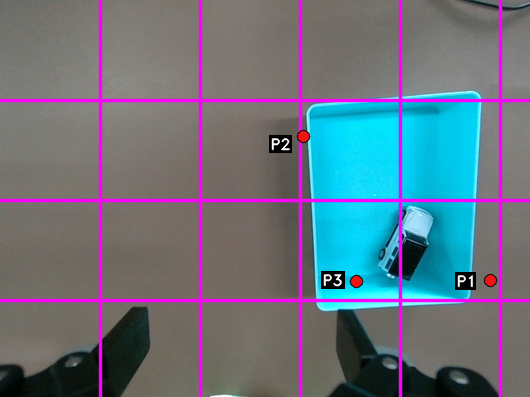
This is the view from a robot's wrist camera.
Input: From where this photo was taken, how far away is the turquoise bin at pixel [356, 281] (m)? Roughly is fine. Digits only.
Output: 0.59
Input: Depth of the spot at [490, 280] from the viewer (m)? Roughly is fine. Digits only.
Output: 0.60
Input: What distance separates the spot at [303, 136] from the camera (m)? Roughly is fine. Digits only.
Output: 0.56
